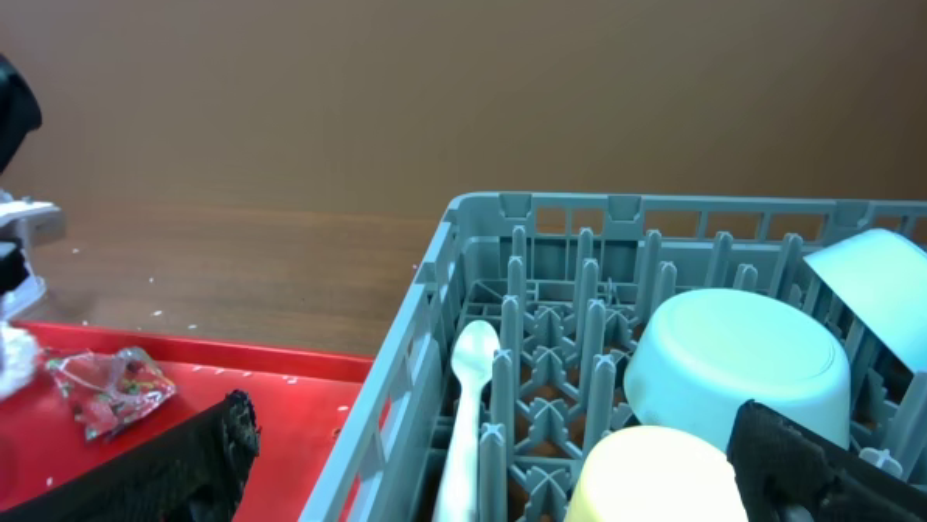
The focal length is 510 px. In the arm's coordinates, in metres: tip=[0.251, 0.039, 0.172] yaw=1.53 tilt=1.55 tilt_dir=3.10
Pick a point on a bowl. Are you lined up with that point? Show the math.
Bowl: at (909, 299)
Spot straight below the gripper: below the image
Offset right in the image ≈ 0.228 m
Offset up in the image ≈ 0.163 m
Image right, in the arm's axes = (cos(yaw), sin(yaw)) = (cos(1.53), sin(1.53)) = (0.041, 0.999)
Image up, in the arm's axes = (-sin(yaw), cos(yaw)) = (-0.999, 0.041)
Move = offset right × image right + offset up × image up = 0.228 × (0.041, 0.999) + 0.163 × (-0.999, 0.041) = (-0.153, 0.234) m
Goal = tip + move = (0.251, 0.039) + (-0.153, 0.234) = (0.098, 0.273) m
Length of the move = √((-0.153)² + 0.234²) = 0.280 m
Lined up (within 0.02 m)? 0.280 ≥ 0.02, so no
